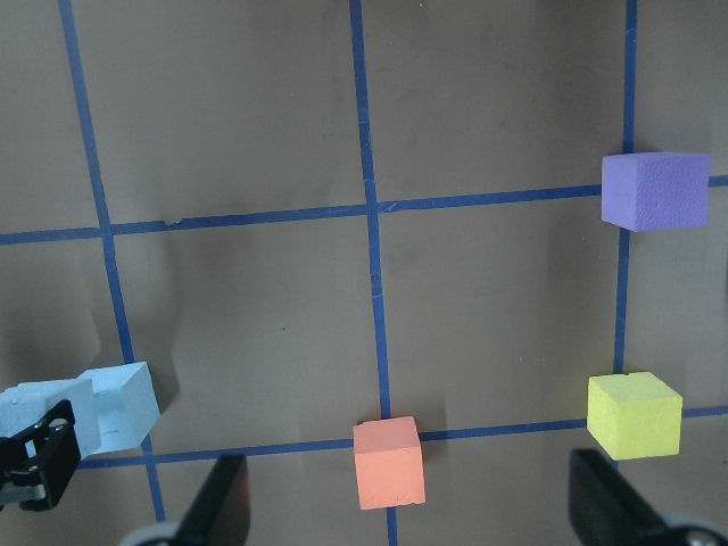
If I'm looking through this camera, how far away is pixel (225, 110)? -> 46.3 cm
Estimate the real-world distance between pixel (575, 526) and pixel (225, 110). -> 42.3 cm
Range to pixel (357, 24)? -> 44.9 cm
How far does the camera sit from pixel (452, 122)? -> 47.0 cm
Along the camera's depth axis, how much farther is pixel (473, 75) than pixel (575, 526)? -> 31.8 cm
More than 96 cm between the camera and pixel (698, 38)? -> nope
